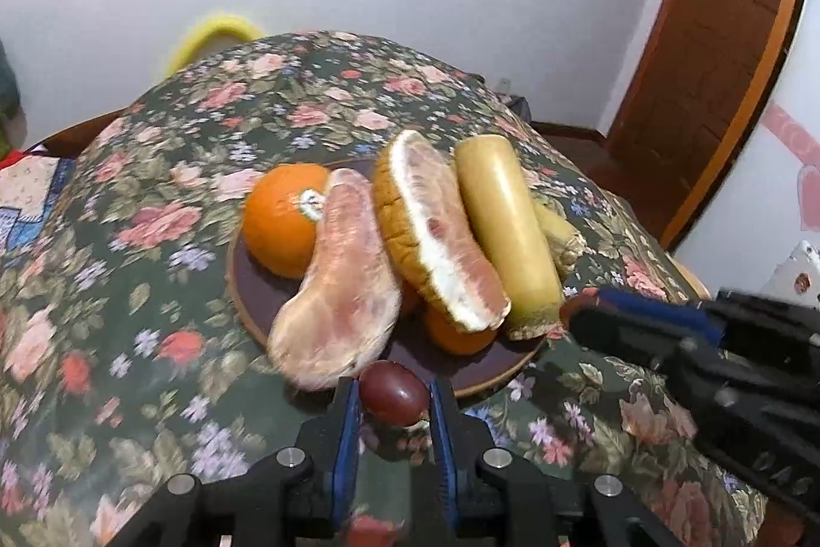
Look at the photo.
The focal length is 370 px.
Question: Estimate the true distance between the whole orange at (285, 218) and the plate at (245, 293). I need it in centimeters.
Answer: 4.6 centimeters.

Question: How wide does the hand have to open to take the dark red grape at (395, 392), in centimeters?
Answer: 2.4 centimeters.

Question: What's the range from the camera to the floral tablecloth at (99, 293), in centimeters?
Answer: 16.0 centimeters.

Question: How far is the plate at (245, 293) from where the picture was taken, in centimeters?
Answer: 17.9 centimeters.

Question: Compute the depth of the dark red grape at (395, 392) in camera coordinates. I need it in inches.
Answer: 4.5 inches.

